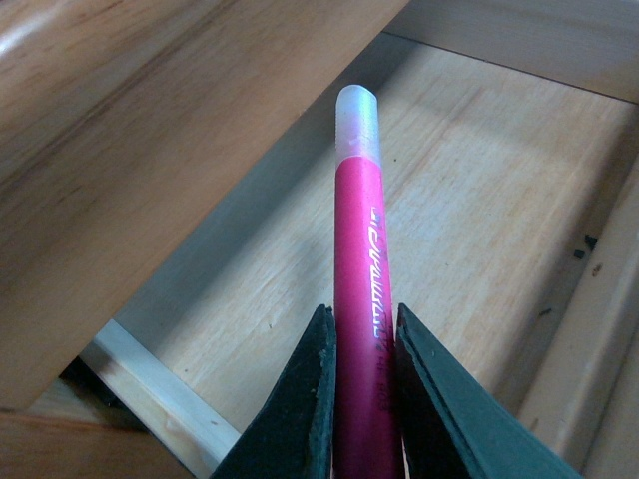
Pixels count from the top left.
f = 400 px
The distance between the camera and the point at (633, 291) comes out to 6 inches.
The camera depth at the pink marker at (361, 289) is 4 inches.
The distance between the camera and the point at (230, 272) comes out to 11 inches.
